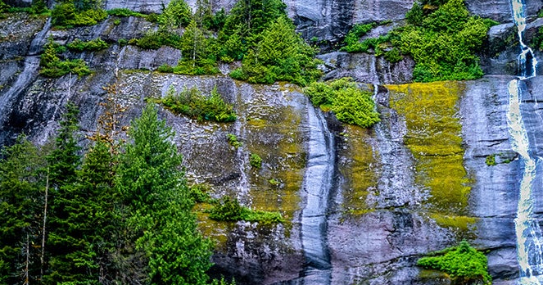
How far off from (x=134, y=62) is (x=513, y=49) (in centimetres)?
2507

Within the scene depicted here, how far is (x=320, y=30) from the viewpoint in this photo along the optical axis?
183ft

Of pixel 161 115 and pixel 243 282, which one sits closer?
pixel 243 282

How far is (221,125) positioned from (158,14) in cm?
1405

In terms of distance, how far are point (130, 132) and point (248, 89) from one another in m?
10.4

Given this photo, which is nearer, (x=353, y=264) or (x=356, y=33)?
(x=353, y=264)

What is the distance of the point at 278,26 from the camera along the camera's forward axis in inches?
1998

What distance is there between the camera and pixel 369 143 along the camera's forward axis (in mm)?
43926

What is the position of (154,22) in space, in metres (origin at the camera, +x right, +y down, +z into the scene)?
(-7.87, -8.11, 54.13)

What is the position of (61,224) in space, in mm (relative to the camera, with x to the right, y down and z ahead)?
(-9094, 3613, 34761)

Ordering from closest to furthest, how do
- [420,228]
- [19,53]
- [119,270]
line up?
[119,270], [420,228], [19,53]

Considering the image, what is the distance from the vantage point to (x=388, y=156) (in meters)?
43.2

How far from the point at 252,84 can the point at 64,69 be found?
11434mm

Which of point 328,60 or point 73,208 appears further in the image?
point 328,60

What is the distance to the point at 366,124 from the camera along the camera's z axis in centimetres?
4481

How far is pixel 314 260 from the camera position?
37.7 m

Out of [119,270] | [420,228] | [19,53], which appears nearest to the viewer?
[119,270]

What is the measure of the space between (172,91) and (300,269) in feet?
46.9

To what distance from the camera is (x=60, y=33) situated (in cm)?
5320

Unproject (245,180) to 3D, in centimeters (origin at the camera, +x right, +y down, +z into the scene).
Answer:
(-136, 202, 4126)

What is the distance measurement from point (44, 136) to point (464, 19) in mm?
29194

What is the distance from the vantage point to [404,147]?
4369 cm

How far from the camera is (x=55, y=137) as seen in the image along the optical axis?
4347 centimetres
